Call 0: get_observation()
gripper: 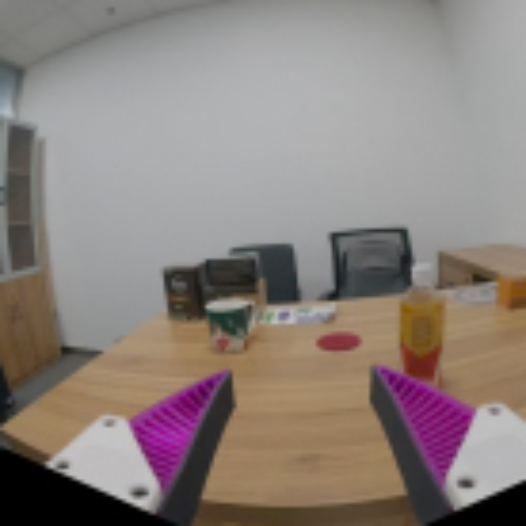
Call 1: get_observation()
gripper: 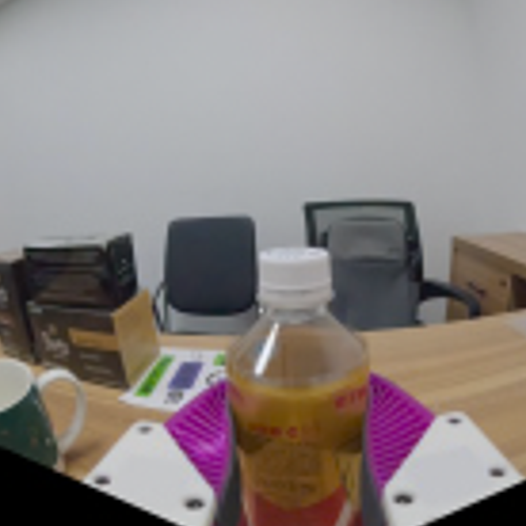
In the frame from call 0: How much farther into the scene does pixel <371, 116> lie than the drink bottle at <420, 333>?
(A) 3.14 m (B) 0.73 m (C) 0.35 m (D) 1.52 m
D
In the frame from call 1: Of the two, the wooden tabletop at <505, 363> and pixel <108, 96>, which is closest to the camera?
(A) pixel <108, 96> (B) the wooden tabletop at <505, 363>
B
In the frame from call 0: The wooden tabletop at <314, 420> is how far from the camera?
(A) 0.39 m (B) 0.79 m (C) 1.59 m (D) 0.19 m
A
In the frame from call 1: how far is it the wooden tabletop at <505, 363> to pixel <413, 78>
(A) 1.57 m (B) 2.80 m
A
